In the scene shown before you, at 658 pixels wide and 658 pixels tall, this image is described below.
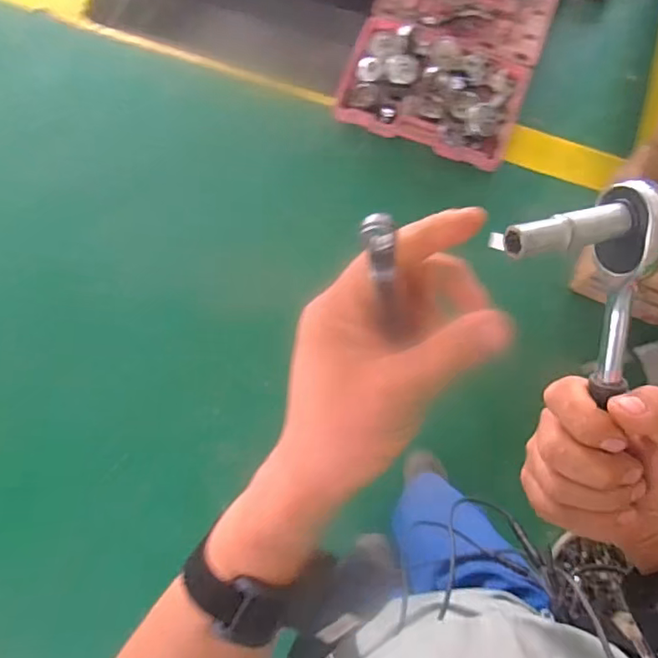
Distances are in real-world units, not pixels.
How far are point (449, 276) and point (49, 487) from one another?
5.360 feet

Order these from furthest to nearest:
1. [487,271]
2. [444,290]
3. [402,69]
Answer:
[402,69]
[487,271]
[444,290]

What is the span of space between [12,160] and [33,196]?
0.117m

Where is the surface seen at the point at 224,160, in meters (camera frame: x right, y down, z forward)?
(-0.273, -0.448, 1.515)

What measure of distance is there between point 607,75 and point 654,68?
0.166m

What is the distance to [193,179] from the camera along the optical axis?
1526 mm

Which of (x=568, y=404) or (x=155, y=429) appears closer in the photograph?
(x=568, y=404)

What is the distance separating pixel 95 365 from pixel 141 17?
1085 mm

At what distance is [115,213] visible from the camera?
1.551 meters

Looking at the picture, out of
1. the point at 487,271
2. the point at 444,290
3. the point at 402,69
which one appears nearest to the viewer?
the point at 444,290

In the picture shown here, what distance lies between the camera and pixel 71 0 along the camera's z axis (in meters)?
1.700

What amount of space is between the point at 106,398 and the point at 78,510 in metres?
0.351

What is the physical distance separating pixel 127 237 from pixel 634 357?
129.4 centimetres

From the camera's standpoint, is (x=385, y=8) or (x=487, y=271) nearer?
(x=487, y=271)

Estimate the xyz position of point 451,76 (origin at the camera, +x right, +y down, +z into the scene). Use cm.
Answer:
(34.7, -71.3, 156.3)

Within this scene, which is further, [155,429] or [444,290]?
[155,429]

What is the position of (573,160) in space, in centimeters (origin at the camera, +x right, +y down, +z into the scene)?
(66.0, -45.5, 145.9)

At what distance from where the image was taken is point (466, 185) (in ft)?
5.028

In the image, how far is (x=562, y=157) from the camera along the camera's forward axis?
4.812 ft

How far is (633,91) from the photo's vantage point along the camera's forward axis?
166.2cm

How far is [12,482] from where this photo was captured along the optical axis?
159.6 cm

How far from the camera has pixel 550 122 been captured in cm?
152.5

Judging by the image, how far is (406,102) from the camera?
1.563 meters
